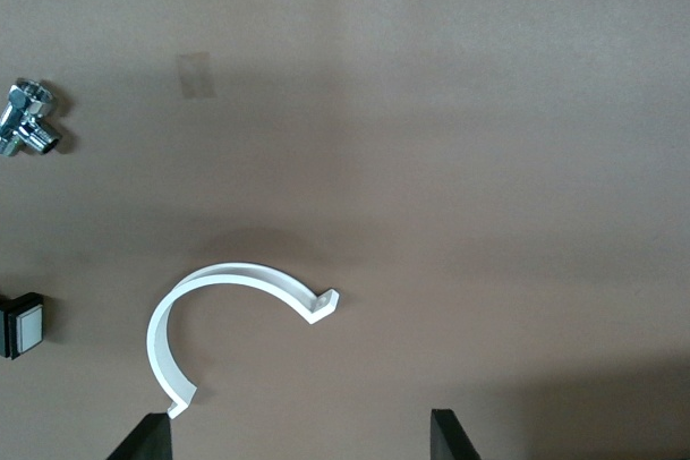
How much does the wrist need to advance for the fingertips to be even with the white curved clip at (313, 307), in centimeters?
18.9 centimeters or so.
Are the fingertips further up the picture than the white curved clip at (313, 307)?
No.
